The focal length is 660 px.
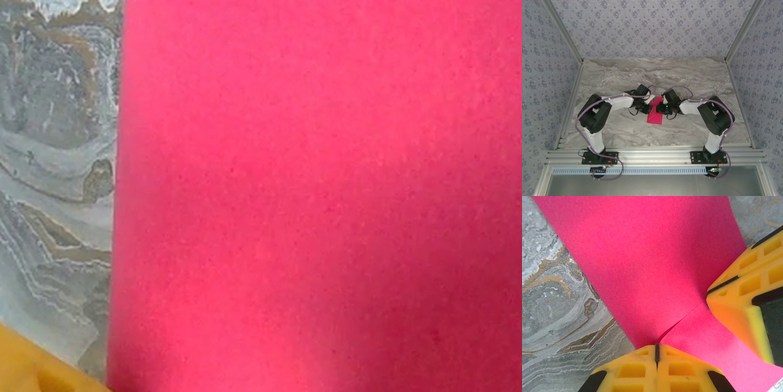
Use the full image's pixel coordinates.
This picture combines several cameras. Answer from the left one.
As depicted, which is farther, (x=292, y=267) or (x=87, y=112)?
(x=87, y=112)

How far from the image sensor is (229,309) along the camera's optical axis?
101 mm

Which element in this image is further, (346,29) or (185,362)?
(185,362)

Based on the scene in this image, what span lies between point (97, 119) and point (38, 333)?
0.162ft

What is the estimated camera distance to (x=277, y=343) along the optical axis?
0.095 meters

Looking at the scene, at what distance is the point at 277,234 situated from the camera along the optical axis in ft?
0.308

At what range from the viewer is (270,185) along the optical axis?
0.309 ft

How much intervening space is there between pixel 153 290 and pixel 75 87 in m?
0.040

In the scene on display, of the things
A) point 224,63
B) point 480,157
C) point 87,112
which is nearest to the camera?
point 480,157

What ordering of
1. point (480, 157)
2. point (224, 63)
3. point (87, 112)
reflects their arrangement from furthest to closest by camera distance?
point (87, 112), point (224, 63), point (480, 157)

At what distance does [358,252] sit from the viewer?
85mm

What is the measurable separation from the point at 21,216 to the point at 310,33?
8.0 cm

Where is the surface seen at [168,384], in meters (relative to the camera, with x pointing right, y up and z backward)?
(-0.016, -0.032, -0.112)

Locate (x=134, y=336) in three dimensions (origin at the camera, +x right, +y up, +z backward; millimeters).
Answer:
(-22, -25, -117)

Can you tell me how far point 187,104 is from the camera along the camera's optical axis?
10.5cm

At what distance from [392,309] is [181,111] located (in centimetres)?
4.6

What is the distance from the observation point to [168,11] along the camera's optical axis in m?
0.106

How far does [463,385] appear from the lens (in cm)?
7.6

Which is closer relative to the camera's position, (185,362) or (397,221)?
(397,221)

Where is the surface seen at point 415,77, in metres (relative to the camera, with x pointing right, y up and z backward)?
(0.018, 0.014, -0.078)

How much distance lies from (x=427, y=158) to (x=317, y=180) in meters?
0.016

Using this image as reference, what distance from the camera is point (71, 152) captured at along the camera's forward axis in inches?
4.98
